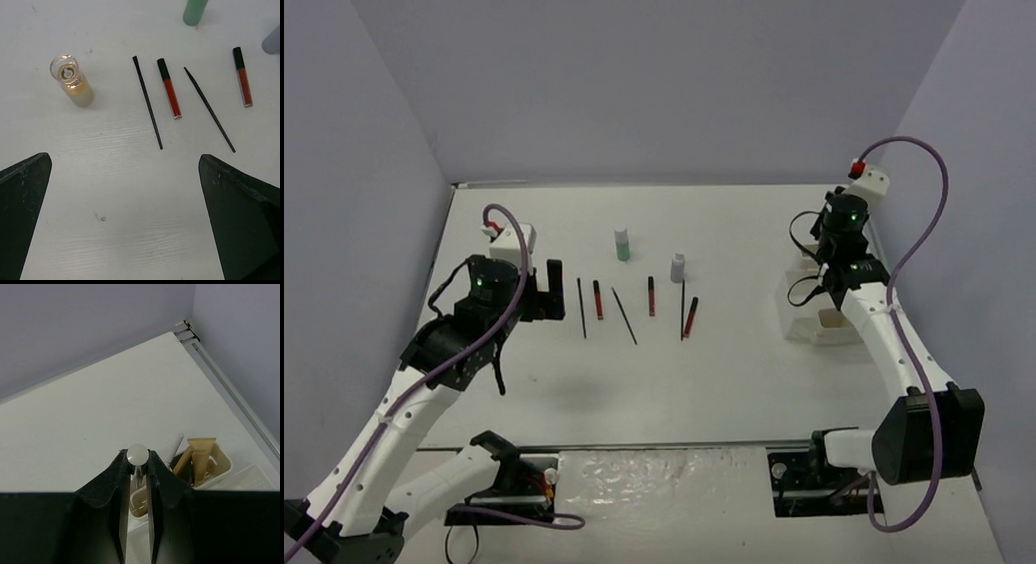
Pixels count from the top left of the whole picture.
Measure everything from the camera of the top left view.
can u tell if the green bottle located at <199, 3> is left or right of gripper
Right
can u tell if the beige bottle located at <72, 80> is left or right of gripper
Left
Would a 10 cm advance of the TCP along its approach vector fall short of the beige bottle located at <72, 80>?
Yes
